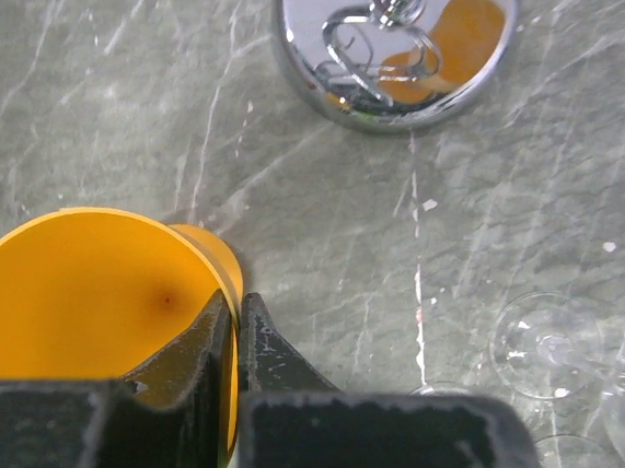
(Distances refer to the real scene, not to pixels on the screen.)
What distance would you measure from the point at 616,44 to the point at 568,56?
2.9 centimetres

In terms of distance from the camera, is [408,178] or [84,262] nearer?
[84,262]

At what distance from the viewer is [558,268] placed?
1.008ft

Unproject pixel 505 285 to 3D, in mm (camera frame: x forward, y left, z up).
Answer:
(306, -118, -32)

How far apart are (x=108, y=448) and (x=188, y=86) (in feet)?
0.96

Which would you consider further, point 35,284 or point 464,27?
point 464,27

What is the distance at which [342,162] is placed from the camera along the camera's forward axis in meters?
0.30

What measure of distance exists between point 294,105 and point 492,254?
15.4cm

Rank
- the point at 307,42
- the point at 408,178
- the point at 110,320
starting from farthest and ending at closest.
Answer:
the point at 408,178, the point at 307,42, the point at 110,320

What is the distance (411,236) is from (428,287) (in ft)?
0.11

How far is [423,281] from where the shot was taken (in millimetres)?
304

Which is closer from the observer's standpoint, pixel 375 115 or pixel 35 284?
pixel 35 284

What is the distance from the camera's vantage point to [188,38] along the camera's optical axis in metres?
0.30

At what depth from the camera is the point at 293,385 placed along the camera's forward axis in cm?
7.7

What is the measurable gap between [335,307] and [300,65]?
15.0cm

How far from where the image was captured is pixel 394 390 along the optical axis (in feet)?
0.99

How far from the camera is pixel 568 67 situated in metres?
0.31

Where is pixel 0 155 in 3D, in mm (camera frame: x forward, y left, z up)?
(291, 206, 52)

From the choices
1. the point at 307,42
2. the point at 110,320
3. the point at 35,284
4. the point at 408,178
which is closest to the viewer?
the point at 35,284

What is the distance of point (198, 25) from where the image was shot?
0.30 meters

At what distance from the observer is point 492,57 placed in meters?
0.29

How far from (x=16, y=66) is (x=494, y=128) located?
1.014ft

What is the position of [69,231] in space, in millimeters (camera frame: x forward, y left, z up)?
(130, 70, 1)
